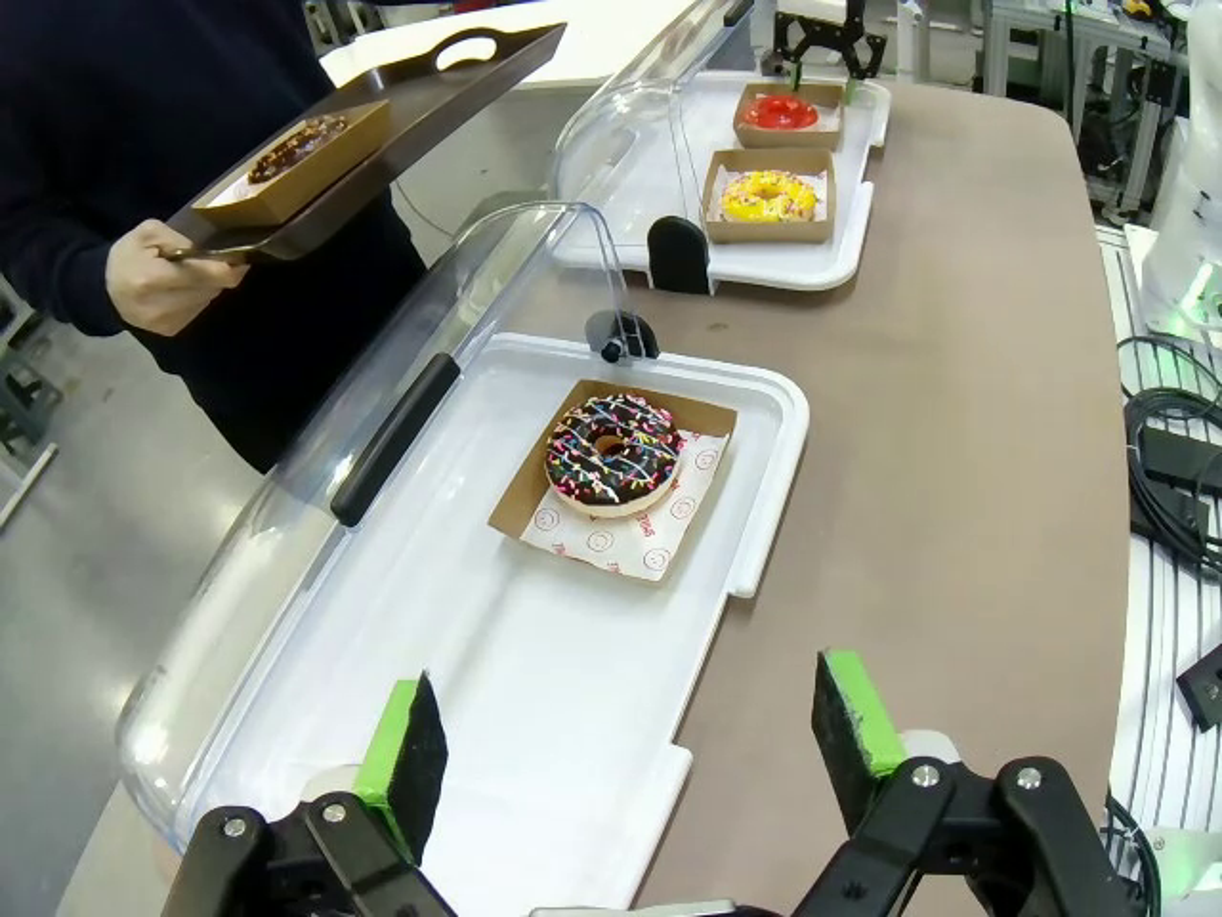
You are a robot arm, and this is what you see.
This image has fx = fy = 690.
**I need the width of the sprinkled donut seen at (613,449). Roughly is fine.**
about 0.09 m

